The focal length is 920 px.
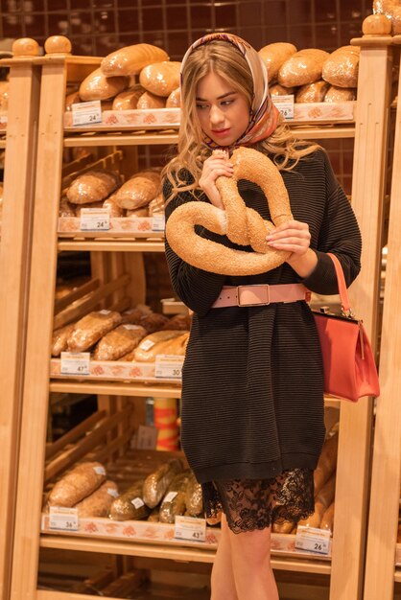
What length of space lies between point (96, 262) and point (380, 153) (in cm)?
134

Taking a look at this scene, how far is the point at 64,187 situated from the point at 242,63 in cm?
132

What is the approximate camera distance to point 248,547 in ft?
7.34

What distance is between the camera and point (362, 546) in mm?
2848

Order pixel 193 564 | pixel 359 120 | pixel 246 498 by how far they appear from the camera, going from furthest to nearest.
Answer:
pixel 193 564
pixel 359 120
pixel 246 498

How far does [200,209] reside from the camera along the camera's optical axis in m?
2.14

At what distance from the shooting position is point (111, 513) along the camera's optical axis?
306cm

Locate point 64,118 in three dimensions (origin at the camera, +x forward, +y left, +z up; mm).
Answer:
(3072, 454, 607)

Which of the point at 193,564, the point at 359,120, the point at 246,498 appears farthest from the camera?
the point at 193,564

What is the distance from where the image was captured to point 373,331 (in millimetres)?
2816

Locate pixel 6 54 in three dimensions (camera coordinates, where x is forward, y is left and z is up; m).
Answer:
(3.61, 0.76, 0.96)

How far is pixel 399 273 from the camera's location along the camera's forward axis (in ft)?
9.12

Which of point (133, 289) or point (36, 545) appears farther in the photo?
point (133, 289)

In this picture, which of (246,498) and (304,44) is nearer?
(246,498)

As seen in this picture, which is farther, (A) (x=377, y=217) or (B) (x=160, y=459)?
(B) (x=160, y=459)

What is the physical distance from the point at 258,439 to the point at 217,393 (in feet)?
0.49

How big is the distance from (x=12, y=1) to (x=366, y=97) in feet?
6.99

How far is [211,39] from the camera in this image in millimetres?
2197

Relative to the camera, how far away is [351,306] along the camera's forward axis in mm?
2814

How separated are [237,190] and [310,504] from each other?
2.71 feet

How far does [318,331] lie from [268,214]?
34cm

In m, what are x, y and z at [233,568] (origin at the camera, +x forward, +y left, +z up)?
(2.31, -0.08, -0.68)

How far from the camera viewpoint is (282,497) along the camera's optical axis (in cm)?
230
